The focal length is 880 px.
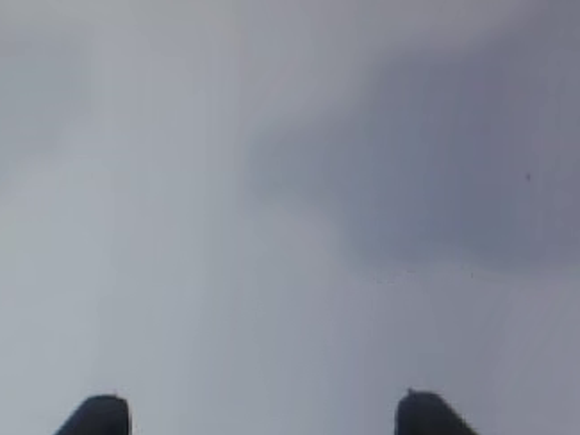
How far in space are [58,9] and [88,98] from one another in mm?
28

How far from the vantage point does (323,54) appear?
269mm

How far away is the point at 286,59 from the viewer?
26.8cm

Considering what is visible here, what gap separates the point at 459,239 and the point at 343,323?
0.044 m

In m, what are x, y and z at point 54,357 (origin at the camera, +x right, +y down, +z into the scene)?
(-0.071, 0.042, 0.261)

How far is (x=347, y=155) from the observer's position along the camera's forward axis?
0.887 feet

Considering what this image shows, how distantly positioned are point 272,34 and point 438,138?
0.060 m

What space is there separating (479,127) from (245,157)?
0.073 m

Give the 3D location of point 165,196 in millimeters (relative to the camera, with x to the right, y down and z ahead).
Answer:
(-38, -6, 264)

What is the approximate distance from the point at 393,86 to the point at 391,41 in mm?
14

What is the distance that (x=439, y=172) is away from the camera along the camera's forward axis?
0.274 meters

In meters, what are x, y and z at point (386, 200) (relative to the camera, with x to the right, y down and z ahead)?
(0.030, -0.005, 0.272)

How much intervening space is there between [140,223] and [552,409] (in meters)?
0.140

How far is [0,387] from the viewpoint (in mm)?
259

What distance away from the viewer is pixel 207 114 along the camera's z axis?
265 mm

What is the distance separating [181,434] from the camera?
0.266 metres

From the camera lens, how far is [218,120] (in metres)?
0.266

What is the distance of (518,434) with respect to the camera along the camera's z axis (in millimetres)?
278
